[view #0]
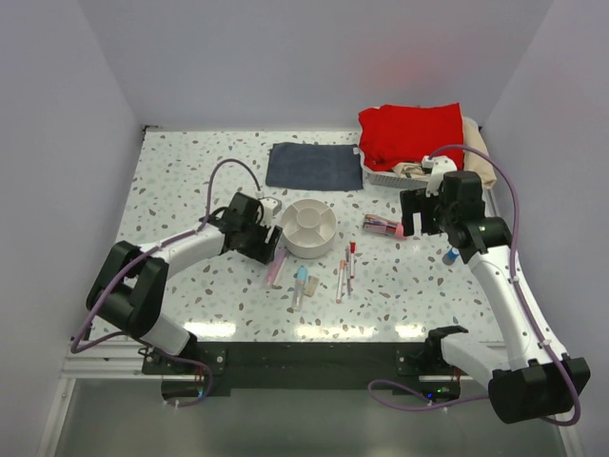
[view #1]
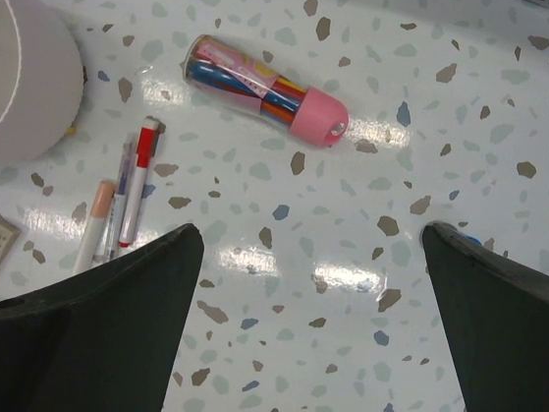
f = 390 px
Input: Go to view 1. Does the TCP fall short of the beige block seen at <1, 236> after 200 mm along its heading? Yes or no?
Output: no
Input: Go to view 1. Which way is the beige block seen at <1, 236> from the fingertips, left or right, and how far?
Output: The side offset from the fingertips to the beige block seen at <1, 236> works out to 263 mm left.
